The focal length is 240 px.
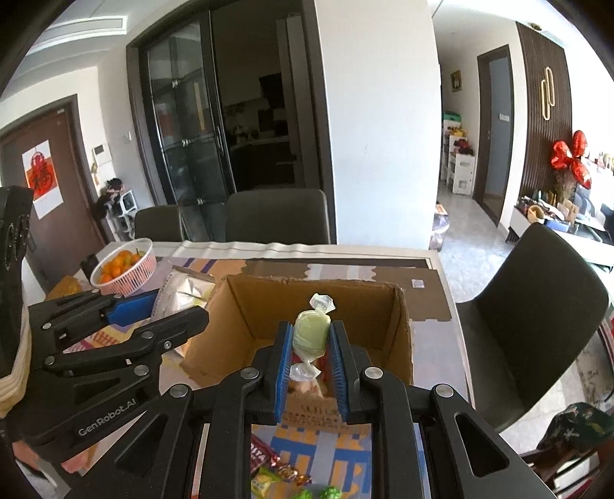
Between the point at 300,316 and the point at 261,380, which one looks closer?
the point at 261,380

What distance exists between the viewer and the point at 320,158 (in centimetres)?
123.1

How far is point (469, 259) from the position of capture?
1.67 meters

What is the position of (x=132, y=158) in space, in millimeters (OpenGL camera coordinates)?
(-1541, 920, -1462)

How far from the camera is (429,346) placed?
13.73 inches

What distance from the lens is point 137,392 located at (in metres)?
0.07

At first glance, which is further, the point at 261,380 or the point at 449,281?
the point at 449,281

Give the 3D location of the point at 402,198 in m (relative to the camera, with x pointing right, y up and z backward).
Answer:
(0.520, 0.373, -1.232)

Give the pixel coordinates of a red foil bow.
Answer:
[571,159]

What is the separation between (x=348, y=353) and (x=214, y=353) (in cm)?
24.6

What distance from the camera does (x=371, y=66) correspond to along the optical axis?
0.84m

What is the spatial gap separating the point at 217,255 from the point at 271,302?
1.352 feet

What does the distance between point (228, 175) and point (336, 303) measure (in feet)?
4.97

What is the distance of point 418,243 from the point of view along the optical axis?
54.16 inches

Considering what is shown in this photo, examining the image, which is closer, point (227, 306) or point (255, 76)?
point (227, 306)

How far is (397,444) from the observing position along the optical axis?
45mm

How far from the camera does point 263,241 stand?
2.543ft

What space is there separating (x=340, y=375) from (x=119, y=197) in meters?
2.36
